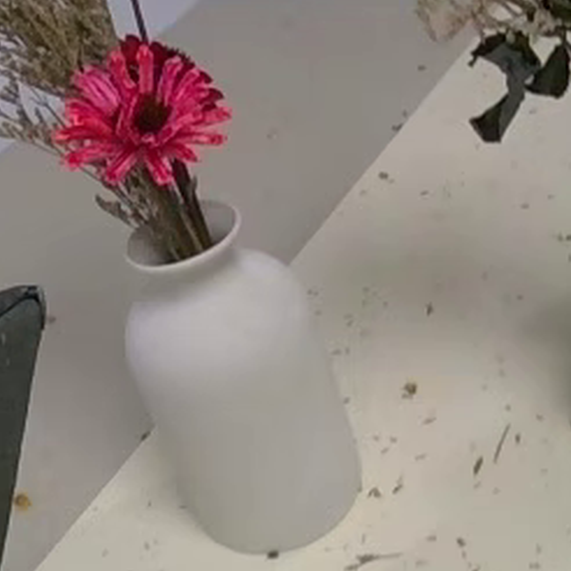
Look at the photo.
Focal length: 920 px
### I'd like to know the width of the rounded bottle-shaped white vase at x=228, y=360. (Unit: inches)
2.8 in

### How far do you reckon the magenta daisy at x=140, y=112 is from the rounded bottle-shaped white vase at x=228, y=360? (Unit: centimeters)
9.5 cm

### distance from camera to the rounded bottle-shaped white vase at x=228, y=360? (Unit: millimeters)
330 mm

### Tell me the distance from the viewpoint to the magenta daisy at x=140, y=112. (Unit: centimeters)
29.6 cm

